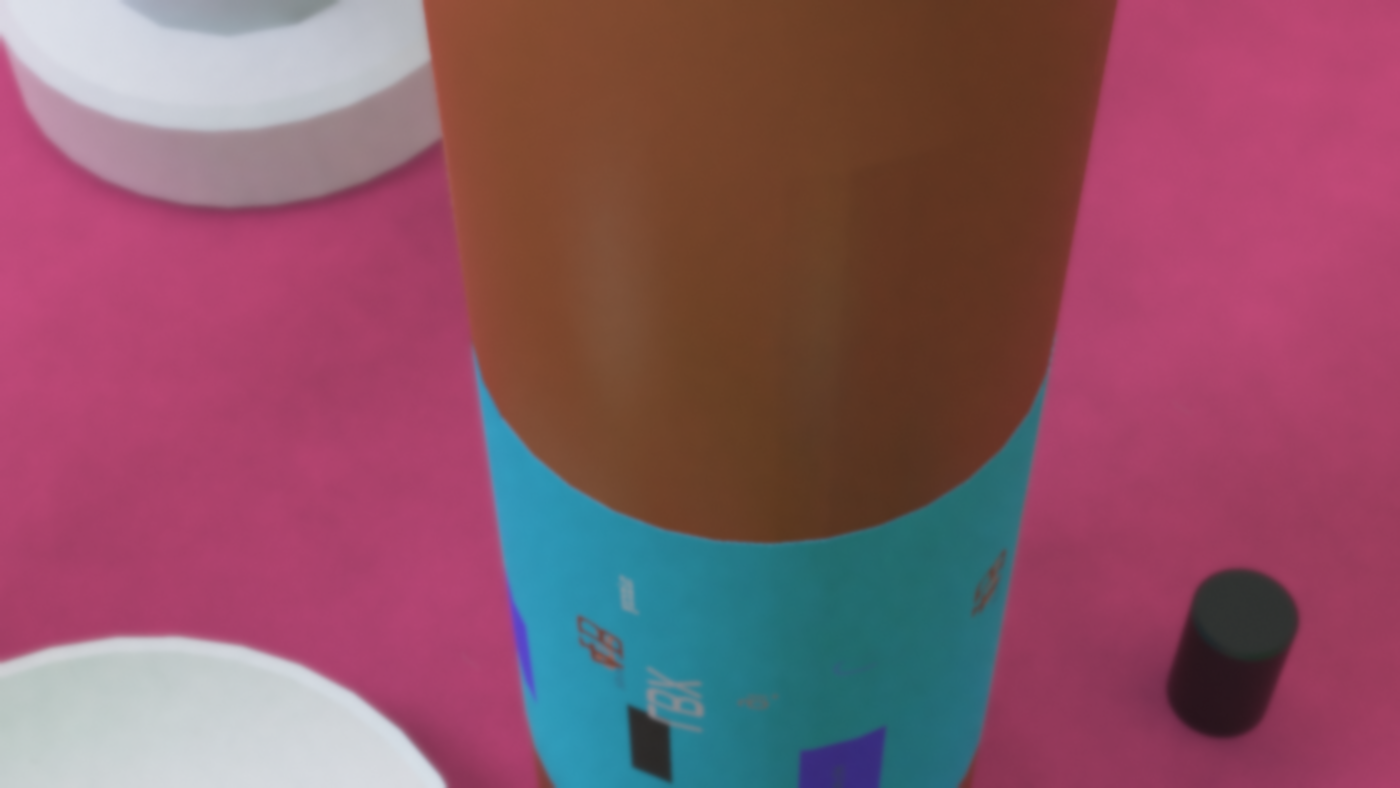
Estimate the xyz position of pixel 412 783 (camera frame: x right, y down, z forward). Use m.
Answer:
(-0.055, 0.074, 0.441)

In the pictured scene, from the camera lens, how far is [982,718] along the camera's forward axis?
423 mm

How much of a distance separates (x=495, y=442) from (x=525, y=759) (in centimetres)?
14.4

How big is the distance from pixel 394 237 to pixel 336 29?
51mm

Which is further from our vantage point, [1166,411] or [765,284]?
[1166,411]

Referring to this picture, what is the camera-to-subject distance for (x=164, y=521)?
0.511 metres

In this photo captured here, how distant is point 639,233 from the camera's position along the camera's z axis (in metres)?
0.273

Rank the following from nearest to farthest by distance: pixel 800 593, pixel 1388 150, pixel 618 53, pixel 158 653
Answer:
pixel 618 53 → pixel 800 593 → pixel 158 653 → pixel 1388 150

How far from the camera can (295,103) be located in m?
0.538

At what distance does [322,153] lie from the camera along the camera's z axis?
1.805 ft

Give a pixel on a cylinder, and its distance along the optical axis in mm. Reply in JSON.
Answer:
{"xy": [1231, 652], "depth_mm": 450}

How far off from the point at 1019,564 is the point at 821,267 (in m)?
0.240

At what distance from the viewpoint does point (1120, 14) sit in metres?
0.600

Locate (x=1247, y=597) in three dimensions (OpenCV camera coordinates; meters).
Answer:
(0.108, 0.040, 0.457)

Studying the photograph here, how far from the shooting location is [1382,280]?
1.796ft

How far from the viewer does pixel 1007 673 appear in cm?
48.7

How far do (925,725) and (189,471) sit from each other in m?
0.205

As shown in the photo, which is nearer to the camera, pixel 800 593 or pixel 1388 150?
pixel 800 593
